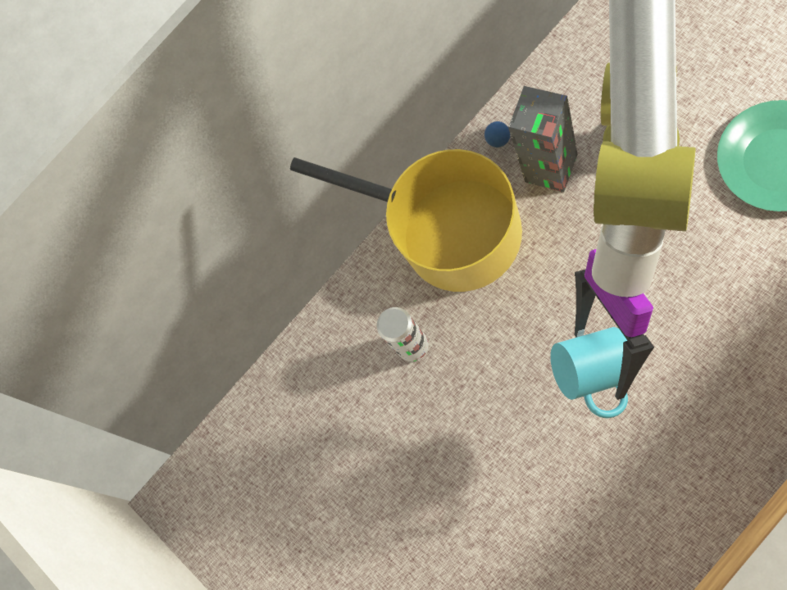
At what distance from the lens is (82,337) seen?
190.3cm

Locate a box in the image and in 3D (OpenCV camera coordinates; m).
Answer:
(543, 138), at (0.217, -0.227, 1.555)

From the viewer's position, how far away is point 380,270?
69.69 inches

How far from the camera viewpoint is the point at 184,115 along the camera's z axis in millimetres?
1728

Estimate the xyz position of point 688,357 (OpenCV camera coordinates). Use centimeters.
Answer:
(44.1, 9.4, 161.2)

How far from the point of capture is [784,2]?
1.743 meters

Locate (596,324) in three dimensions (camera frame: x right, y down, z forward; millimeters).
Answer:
(312, 46, 1659)

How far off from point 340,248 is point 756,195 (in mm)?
1045

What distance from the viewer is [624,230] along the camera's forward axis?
3.867ft

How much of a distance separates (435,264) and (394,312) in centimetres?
17.9

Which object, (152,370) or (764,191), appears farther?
(152,370)

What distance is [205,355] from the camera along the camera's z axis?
2.283 meters

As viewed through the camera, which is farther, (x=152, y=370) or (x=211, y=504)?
(x=152, y=370)

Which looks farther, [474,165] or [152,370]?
[152,370]

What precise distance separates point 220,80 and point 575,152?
58.4 cm

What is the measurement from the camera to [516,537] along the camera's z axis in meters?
1.594

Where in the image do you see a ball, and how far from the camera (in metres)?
(497, 134), 1.748 metres

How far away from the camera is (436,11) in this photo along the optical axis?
2109mm

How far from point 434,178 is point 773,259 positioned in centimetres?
54.0
